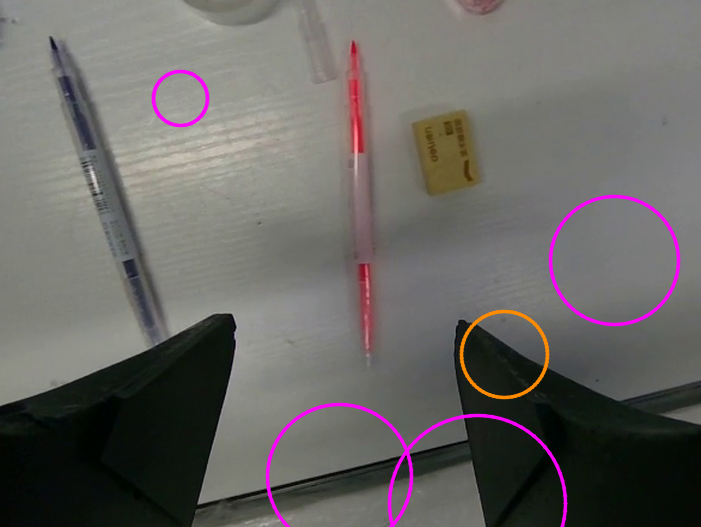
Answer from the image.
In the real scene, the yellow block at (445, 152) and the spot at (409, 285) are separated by 6.3 centimeters, point to point.
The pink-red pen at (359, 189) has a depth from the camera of 21.2 centimeters.
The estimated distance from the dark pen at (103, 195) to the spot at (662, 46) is 25.3 centimeters.
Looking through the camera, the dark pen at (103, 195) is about 20.7 centimeters away.
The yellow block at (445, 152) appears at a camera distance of 19.9 centimeters.
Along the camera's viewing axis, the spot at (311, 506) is 24.3 centimeters out.
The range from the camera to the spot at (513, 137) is 21.0 centimeters.
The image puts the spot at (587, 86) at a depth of 20.6 centimeters.
